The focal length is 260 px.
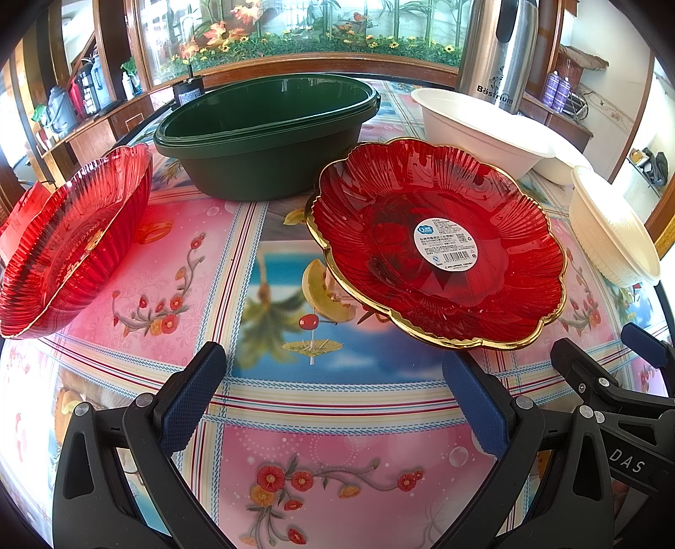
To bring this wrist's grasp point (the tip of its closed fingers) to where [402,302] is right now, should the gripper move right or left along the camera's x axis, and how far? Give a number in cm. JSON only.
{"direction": "right", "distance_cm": 3.0}

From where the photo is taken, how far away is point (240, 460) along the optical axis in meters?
0.08

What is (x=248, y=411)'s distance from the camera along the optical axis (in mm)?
95

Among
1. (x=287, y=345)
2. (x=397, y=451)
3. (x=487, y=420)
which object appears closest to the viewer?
(x=487, y=420)

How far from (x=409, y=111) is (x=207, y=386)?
0.36m

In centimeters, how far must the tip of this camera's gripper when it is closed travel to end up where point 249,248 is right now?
7.3

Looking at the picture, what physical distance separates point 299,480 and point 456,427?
0.07 meters

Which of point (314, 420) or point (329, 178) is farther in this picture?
point (329, 178)

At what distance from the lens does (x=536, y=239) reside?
125 millimetres

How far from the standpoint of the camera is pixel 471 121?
22.6 cm

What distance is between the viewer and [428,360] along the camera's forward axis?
0.357 ft

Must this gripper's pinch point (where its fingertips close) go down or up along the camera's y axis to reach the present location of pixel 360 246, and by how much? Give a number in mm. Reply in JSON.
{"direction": "up", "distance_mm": 50}

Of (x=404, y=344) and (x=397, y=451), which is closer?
(x=397, y=451)

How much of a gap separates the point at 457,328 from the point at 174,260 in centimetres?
16.0

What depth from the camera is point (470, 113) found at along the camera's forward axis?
0.22 meters

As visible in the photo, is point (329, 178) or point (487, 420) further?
point (329, 178)

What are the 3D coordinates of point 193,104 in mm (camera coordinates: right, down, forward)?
(-129, -156, 173)

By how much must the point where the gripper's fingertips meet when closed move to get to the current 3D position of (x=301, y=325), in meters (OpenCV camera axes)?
(-0.015, -0.012, -0.011)

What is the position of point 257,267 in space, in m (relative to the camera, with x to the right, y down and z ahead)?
(-0.042, -0.005, 0.138)

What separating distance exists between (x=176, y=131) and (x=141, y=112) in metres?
1.24

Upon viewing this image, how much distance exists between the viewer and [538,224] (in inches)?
4.98

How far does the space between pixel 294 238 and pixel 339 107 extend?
0.13 meters

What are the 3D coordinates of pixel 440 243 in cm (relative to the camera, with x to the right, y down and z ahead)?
(6.2, -2.0, 14.4)

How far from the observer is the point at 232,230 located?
154mm

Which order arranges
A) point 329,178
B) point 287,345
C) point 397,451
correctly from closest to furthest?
1. point 397,451
2. point 287,345
3. point 329,178

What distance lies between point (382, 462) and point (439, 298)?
0.08m

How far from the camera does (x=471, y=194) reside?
0.527 feet
